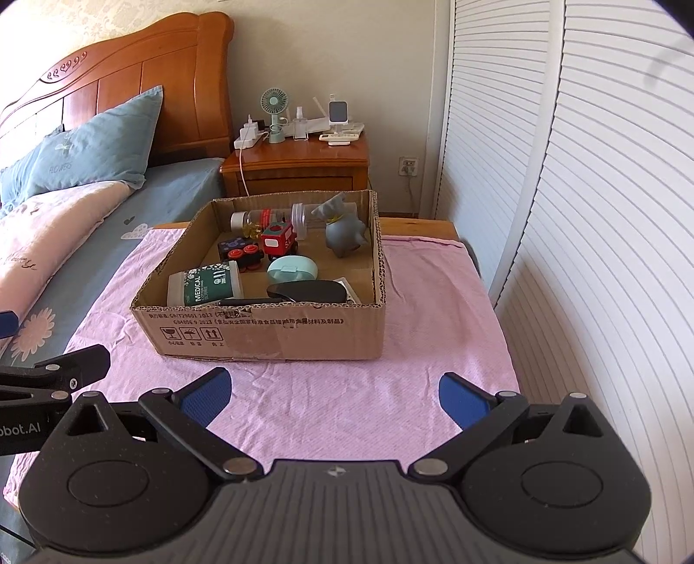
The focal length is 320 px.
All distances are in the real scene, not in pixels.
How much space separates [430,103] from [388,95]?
0.170 metres

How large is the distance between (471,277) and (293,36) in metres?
1.134

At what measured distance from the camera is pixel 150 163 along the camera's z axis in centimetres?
104.6

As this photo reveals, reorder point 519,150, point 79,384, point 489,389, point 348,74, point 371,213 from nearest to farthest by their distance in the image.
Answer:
point 79,384 → point 489,389 → point 371,213 → point 519,150 → point 348,74

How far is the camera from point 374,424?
267 millimetres

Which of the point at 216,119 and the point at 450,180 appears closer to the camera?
the point at 216,119

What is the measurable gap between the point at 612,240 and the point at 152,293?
1.872 ft

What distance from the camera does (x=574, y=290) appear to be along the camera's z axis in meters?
0.406

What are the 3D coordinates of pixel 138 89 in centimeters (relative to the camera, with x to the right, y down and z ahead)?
(-77.6, -81.5, 88.1)

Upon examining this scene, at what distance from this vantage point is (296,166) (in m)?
0.916

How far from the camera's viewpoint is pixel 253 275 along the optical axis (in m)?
0.395

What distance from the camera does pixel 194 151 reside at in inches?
40.52

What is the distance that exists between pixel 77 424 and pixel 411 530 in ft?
0.276

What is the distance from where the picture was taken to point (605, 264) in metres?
0.327

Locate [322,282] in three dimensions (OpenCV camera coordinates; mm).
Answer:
(-16, -17, 344)

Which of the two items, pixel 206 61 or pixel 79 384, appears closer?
pixel 79 384

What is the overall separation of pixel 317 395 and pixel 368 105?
1.198 metres

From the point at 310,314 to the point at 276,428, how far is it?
0.350ft

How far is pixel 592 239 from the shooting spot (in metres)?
0.352

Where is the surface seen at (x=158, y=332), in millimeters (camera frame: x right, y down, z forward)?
(-182, 35, 293)

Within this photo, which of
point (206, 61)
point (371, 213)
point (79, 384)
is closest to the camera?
point (79, 384)

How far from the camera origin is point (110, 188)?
77.1 cm

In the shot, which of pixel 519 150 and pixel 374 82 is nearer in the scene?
pixel 519 150
